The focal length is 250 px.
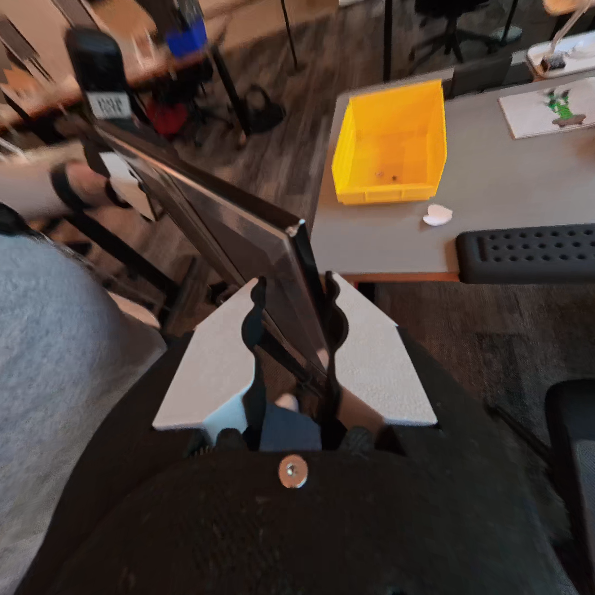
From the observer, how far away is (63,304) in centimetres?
22.7

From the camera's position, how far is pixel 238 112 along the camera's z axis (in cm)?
228.8

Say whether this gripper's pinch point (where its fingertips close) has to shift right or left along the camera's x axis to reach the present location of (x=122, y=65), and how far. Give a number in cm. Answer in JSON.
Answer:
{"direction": "left", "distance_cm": 18.3}

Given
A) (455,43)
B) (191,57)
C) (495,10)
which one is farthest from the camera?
(495,10)

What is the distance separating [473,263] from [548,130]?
412 mm

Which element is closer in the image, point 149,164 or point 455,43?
point 149,164

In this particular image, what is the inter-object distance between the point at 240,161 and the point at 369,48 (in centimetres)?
196.7

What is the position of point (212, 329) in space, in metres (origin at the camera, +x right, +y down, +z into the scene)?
(-0.032, 0.012, 0.092)

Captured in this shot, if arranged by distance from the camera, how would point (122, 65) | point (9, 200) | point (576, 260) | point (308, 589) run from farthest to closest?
point (576, 260) → point (9, 200) → point (122, 65) → point (308, 589)

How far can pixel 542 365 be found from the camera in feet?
3.028

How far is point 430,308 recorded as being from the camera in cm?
114.2

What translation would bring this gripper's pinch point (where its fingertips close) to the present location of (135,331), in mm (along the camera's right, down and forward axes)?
(-196, 55, 152)

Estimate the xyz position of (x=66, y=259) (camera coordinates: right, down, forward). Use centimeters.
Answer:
(-23.8, -3.9, 25.7)

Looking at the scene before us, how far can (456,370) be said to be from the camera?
99.3cm

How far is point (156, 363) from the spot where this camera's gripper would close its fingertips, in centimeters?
9.2

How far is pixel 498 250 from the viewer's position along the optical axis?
42.2 centimetres

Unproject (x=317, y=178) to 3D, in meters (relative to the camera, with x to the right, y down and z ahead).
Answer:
(0.149, -0.874, 1.837)

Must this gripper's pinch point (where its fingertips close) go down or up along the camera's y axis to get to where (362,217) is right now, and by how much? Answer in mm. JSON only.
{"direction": "up", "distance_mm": 170}

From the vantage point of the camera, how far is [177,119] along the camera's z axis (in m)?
2.806

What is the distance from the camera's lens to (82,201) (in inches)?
13.43

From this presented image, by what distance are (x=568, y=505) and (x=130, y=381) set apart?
2.386 ft

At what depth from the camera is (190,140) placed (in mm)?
2749

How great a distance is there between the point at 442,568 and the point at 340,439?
474 millimetres

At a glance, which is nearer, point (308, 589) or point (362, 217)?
point (308, 589)

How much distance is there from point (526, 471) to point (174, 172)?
3.986 feet

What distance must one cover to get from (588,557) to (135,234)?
2.677 m

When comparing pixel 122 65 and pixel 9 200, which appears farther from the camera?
pixel 9 200
